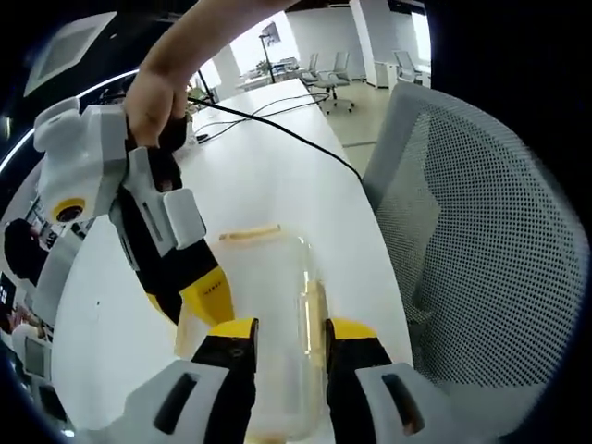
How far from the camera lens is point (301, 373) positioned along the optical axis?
0.148 meters

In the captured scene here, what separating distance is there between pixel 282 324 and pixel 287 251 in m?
0.092

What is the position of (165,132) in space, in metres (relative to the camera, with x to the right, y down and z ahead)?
(-0.106, -0.079, 0.121)

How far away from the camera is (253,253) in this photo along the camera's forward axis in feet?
0.831

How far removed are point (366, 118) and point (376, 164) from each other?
2.749 meters

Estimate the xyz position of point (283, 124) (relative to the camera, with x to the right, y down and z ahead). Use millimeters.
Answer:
(-32, -319, 541)

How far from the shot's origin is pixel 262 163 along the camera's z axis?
1.328 feet

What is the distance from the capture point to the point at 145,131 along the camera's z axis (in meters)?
0.085

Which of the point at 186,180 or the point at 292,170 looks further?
the point at 186,180

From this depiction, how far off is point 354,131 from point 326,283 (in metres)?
2.433

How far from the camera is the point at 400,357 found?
5.25 inches

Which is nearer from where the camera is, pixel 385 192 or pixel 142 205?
pixel 142 205

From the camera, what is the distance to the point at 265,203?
0.313 meters

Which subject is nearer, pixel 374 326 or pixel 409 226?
pixel 374 326

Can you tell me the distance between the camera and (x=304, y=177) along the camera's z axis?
33.5cm

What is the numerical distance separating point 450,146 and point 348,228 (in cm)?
16.3

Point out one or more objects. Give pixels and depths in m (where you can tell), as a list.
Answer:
- black cable (277, 126)
- clear plastic container (268, 305)
- grey mesh office chair (472, 240)
- white table (277, 176): 0.357 m

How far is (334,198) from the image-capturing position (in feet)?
0.933
